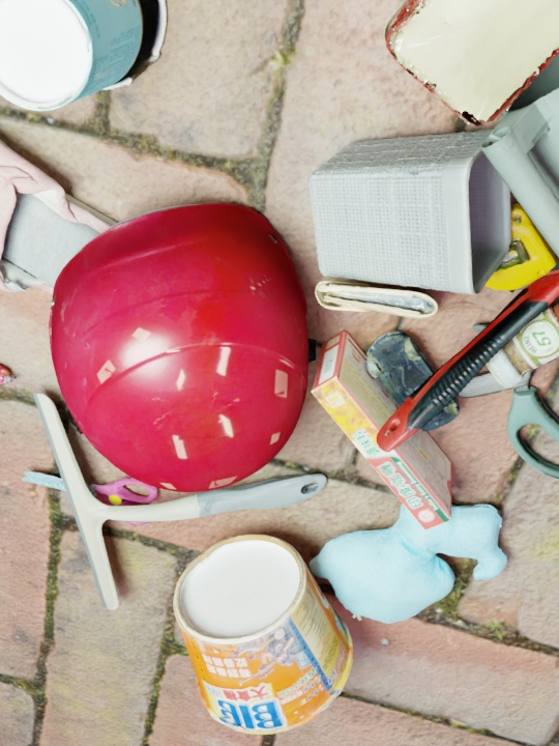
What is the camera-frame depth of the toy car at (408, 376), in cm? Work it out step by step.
Edge pixels: (378, 337), (441, 427)
Physical span across the line of sight ≈ 8.8 cm
Span in pixels = √((441 − 378)² + (427 − 337)²) = 110 px
Focal length ≈ 950 px
Distance from the camera = focal length × physical span ÷ span in pixels = 950 × 8.8 ÷ 110 = 76.0 cm
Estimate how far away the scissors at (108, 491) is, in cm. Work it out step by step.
Edge pixels: (25, 481), (159, 491)
Physical span across the line of sight ≈ 12.9 cm
Span in pixels = √((159 − 25)² + (491 − 481)²) = 134 px
Distance from the camera = focal length × physical span ÷ span in pixels = 950 × 12.9 ÷ 134 = 91.5 cm
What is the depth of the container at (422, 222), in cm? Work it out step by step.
Edge pixels: (310, 209), (511, 209)
Physical span across the line of sight ≈ 13.7 cm
Span in pixels = 511 − 310 = 201 px
Distance from the camera = focal length × physical span ÷ span in pixels = 950 × 13.7 ÷ 201 = 64.8 cm
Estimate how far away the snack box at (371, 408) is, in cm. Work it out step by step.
Edge pixels: (321, 351), (451, 515)
Physical span across the line of sight ≈ 16.8 cm
Span in pixels = √((451 − 321)² + (515 − 351)²) = 209 px
Distance from the camera = focal length × physical span ÷ span in pixels = 950 × 16.8 ÷ 209 = 76.4 cm
